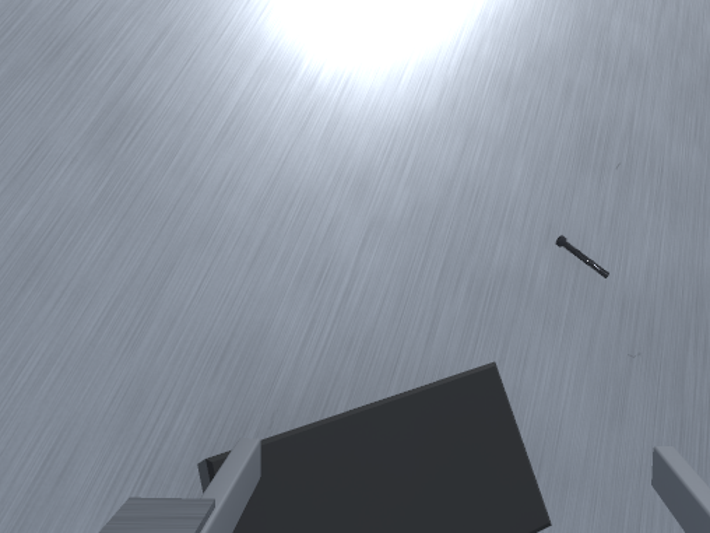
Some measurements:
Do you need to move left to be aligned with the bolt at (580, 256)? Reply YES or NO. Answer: NO
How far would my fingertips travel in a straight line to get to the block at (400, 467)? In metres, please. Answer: Approximately 0.027 metres
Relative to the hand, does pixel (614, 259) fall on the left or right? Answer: Right
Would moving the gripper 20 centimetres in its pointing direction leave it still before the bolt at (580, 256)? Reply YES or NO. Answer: NO
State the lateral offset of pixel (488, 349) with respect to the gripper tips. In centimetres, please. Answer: 1.6 centimetres right
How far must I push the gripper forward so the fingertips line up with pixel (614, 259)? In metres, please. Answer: Approximately 0.126 metres
